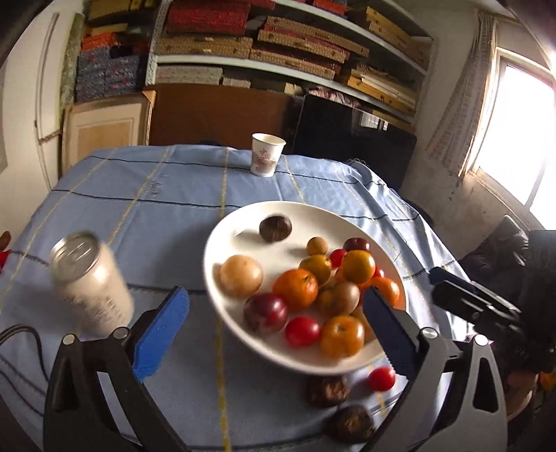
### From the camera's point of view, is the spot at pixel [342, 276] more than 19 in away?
nope

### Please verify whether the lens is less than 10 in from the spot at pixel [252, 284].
yep

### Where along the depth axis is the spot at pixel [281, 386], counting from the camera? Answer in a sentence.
The camera is separated from the spot at pixel [281, 386] by 6.2 in.

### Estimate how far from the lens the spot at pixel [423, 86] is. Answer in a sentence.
By my estimate, the spot at pixel [423, 86] is 44.5 in from the camera.

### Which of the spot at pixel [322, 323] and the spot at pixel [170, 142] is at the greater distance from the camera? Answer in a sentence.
Of the spot at pixel [322, 323] and the spot at pixel [170, 142], the one sitting further away is the spot at pixel [170, 142].

